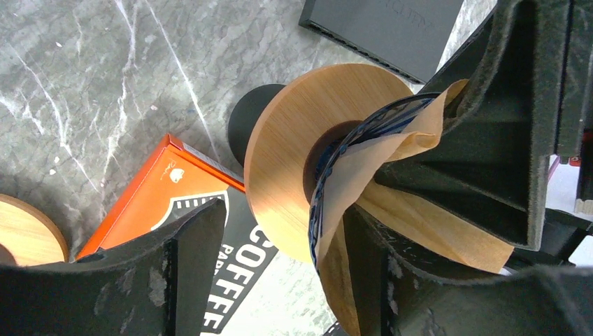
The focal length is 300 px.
### Of the surface at <189, 147> and the surface at <436, 69>, which has the smaller depth?
It's the surface at <189, 147>.

### I'm checking: the surface at <256, 271> further than 60 centimeters from the camera? True or false?
False.

### Depth of the surface at <249, 223> from the viewer, in cm? Round it.
The depth is 26 centimeters.

### Which is more close to camera, the surface at <317, 48> or the surface at <61, 81>?
It's the surface at <61, 81>.

### how far away is the surface at <73, 249> from the camera in this shot
Use cm. Round it.
About 26 centimeters from the camera.

### I want to know how far the surface at <73, 249> is from the surface at <256, 271>. Use cm. Round it.
Straight line: 16 centimeters.

